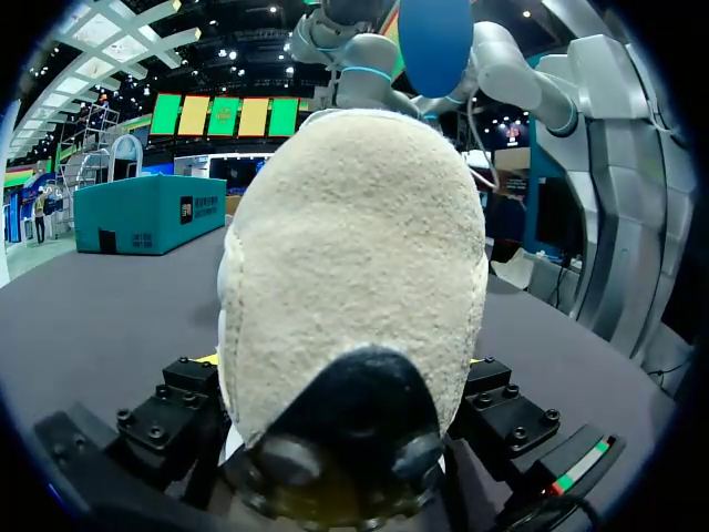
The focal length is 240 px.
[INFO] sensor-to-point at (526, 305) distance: 26cm
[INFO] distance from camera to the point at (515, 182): 261cm
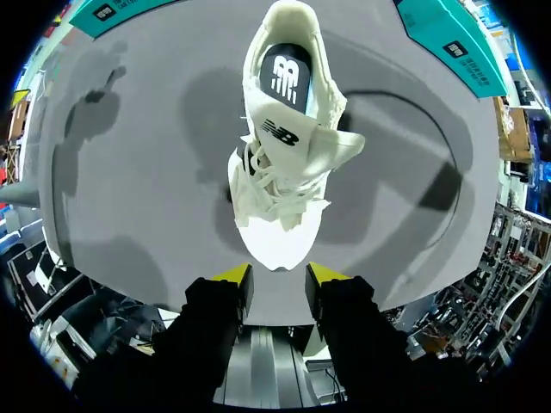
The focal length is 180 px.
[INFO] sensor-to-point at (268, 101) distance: 12cm
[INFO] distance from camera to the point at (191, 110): 21cm
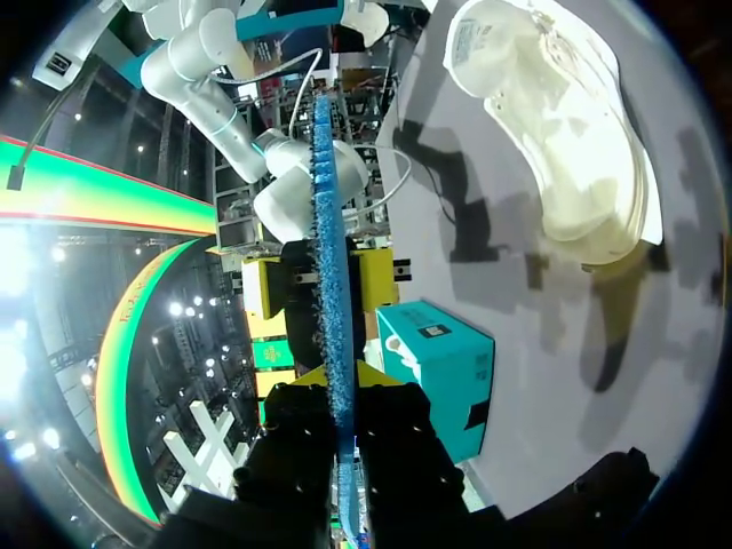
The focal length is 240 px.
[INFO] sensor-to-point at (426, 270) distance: 64cm
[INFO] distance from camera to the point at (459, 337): 39cm
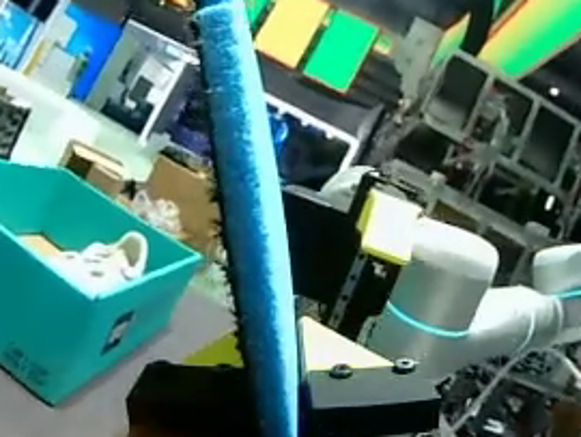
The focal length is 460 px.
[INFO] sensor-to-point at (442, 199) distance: 232cm
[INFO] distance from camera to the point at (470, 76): 225cm
